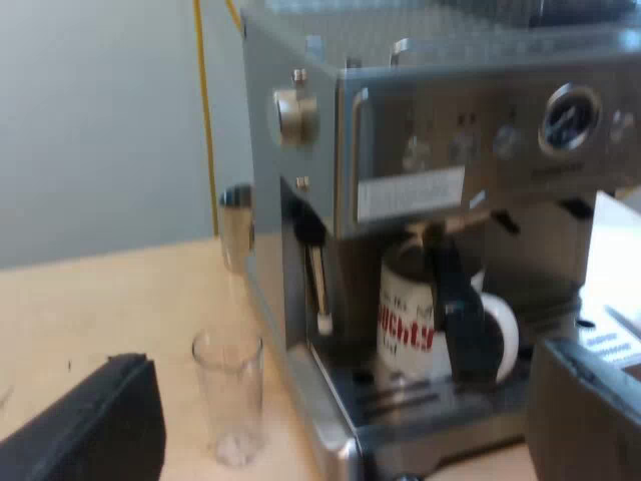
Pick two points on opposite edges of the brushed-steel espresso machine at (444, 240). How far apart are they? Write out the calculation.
Physical span ≈ 32.0 cm
Edge pixels: (255, 240), (589, 240)
Span in pixels = 589 - 255 = 334 px
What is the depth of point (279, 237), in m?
0.497
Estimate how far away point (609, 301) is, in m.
0.599
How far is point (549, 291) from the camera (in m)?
0.601
